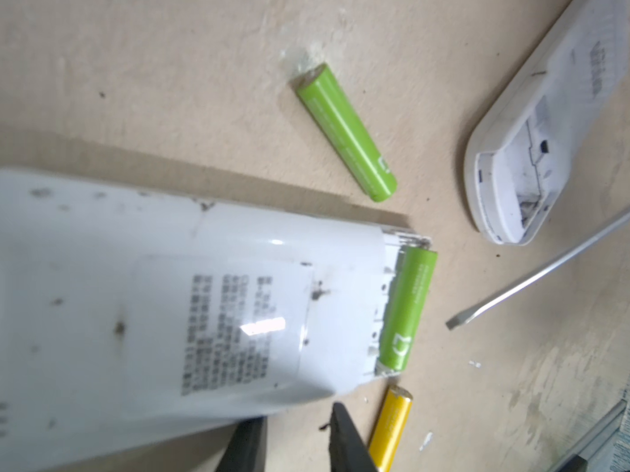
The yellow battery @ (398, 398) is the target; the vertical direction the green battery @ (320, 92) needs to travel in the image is down.
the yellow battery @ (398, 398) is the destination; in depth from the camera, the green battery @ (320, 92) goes farther
